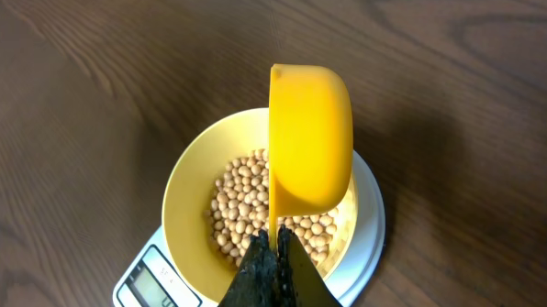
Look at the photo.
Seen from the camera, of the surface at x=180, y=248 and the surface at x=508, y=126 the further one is the surface at x=508, y=126.
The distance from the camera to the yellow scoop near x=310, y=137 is 10.0cm.
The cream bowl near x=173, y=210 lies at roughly 19.0cm from the camera.
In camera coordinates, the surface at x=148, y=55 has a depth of 38.0cm.
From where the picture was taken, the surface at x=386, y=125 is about 25.8cm away.
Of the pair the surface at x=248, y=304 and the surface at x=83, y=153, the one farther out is the surface at x=83, y=153.
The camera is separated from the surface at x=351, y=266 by 18.9cm.
